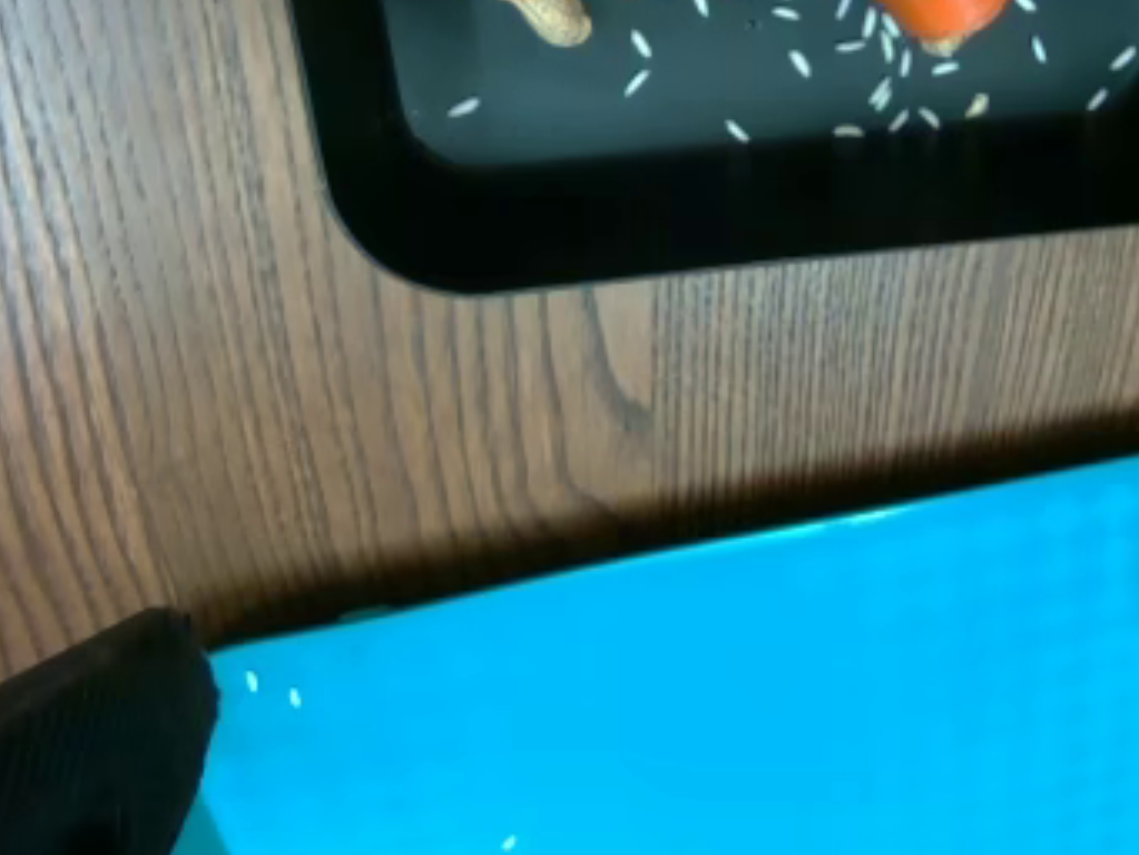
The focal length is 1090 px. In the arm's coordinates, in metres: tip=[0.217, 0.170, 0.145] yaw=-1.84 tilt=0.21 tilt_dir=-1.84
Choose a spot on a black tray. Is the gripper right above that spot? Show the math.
Black tray: at (586, 185)
Where the gripper would land: (575, 137)
Error right in the picture ~ 0.001 m
Error up in the picture ~ -0.009 m
Picture right, in the arm's axes = (cos(yaw), sin(yaw)) = (cos(-1.84), sin(-1.84)) = (-0.266, -0.964)
Picture up, in the arm's axes = (-sin(yaw), cos(yaw)) = (0.964, -0.266)
Move = error right * picture right + error up * picture up = 0.001 * (-0.266, -0.964) + (-0.009) * (0.964, -0.266) = (-0.009, 0.001) m
Goal = tip + move = (0.217, 0.170) + (-0.009, 0.001) = (0.208, 0.171) m
Length of the move = sqrt((-0.009)**2 + 0.001**2) = 0.009 m
Lined up (within 0.02 m)? 0.009 < 0.02, so yes
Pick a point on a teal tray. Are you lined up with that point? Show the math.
Teal tray: at (883, 696)
Where the gripper would land: (575, 137)
Error right in the picture ~ 0.081 m
Error up in the picture ~ -0.179 m
Picture right, in the arm's axes = (cos(yaw), sin(yaw)) = (cos(-1.84), sin(-1.84)) = (-0.266, -0.964)
Picture up, in the arm's axes = (-sin(yaw), cos(yaw)) = (0.964, -0.266)
Move = error right * picture right + error up * picture up = 0.081 * (-0.266, -0.964) + (-0.179) * (0.964, -0.266) = (-0.194, -0.030) m
Goal = tip + move = (0.217, 0.170) + (-0.194, -0.030) = (0.023, 0.140) m
Length of the move = sqrt((-0.194)**2 + (-0.030)**2) = 0.196 m
Lined up (within 0.02 m)? 0.196 >= 0.02, so no
